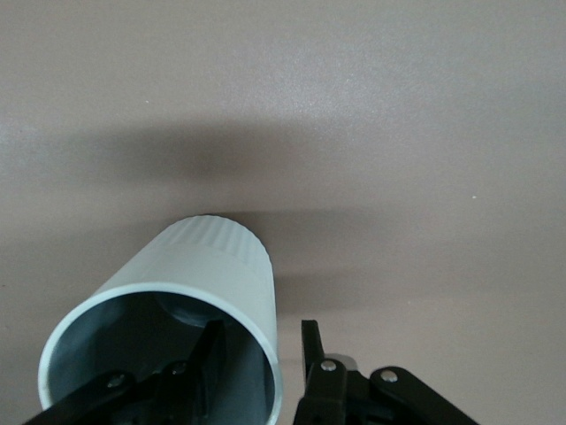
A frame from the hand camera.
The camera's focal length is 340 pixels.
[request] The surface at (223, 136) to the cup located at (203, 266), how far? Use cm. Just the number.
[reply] 7.9
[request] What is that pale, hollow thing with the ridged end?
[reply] It looks like a white cup lying on its side.
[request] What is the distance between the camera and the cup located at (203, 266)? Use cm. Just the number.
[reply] 13.8
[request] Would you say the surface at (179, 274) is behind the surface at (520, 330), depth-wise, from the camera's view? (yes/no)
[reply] No.
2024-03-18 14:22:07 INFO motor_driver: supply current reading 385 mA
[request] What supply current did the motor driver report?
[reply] 385 mA
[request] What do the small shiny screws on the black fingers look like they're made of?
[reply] Metal
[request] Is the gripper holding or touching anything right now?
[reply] One finger is inside the white cup; no clear grip visible
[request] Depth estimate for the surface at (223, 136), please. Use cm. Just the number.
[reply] 18.6
